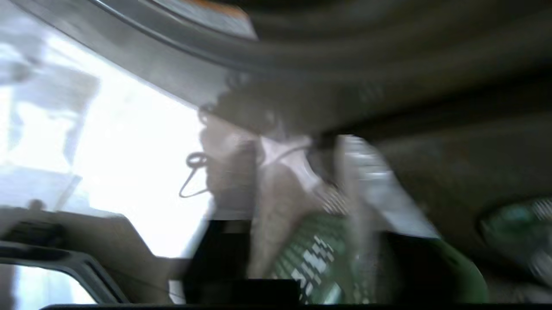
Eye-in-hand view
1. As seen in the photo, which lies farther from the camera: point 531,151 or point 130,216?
point 130,216
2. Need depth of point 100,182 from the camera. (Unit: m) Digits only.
0.583
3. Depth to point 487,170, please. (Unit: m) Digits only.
0.302
